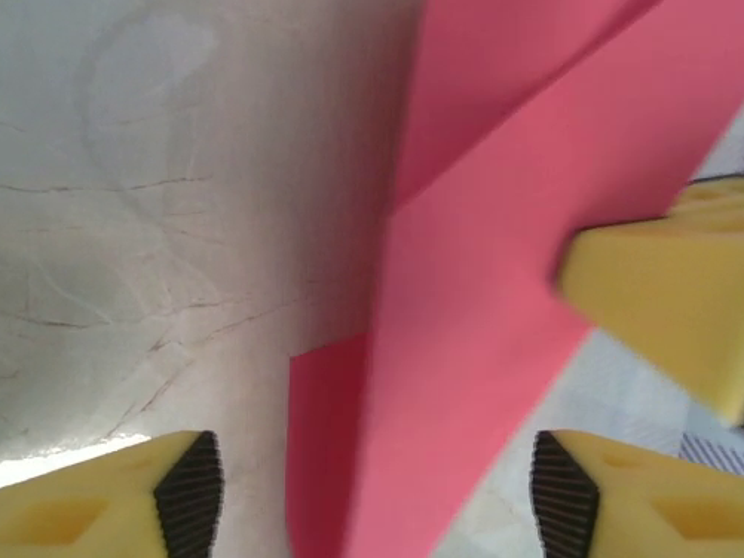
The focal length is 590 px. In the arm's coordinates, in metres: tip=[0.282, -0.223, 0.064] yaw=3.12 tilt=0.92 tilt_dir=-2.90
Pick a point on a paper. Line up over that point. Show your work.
Paper: at (498, 253)
Where the gripper would land: (196, 375)
Gap right in the image ≈ 0.040 m
Gap up in the image ≈ 0.025 m
Image right, in the arm's axes = (cos(yaw), sin(yaw)) = (cos(3.12), sin(3.12)) = (-1.000, 0.022)
Image up, in the arm's axes = (-sin(yaw), cos(yaw)) = (-0.022, -1.000)
Move = gap right · image right + gap up · image up = 0.040 · (-1.000, 0.022) + 0.025 · (-0.022, -1.000) = (-0.041, -0.024) m
Target = tip + move = (0.282, -0.223) + (-0.041, -0.024) = (0.241, -0.247) m
Distance to move = √((-0.041)² + (-0.024)²) = 0.048 m
Lined up before the move (within 0.02 m)? 0.048 ≥ 0.02, so no
